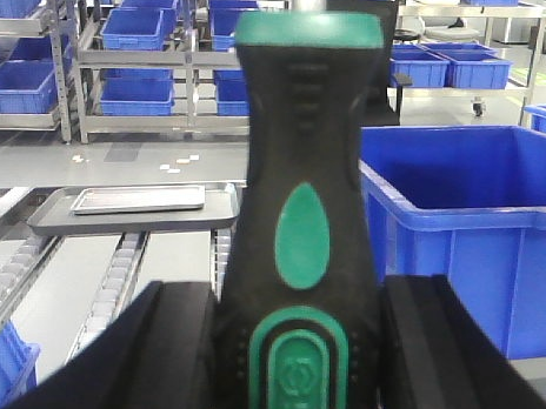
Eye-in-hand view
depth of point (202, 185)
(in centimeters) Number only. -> 117.8
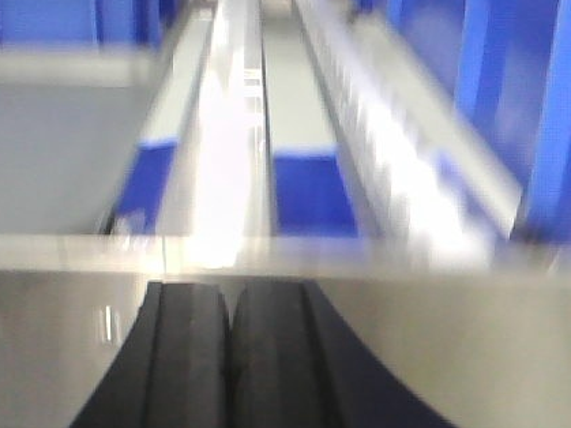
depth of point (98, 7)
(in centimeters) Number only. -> 40.2
